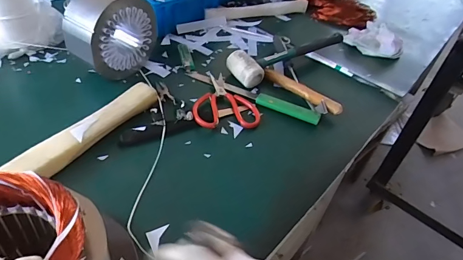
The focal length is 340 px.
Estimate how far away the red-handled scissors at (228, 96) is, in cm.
61.0
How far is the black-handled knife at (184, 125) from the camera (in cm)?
56.1
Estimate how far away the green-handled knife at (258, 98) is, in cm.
62.6
